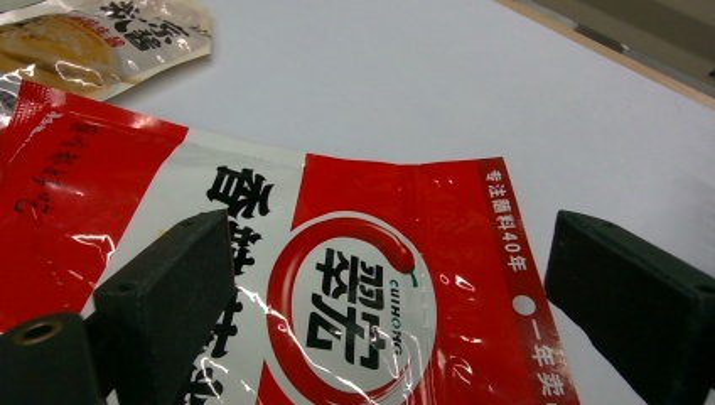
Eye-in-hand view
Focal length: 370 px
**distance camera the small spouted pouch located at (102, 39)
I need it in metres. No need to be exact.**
0.19 metres

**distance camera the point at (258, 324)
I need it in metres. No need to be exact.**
0.13 metres

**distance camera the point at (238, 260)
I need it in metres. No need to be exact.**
0.14 metres

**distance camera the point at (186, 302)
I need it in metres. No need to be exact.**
0.07 metres

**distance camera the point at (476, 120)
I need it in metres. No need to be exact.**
0.24 metres

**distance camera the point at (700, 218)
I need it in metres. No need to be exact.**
0.22 metres

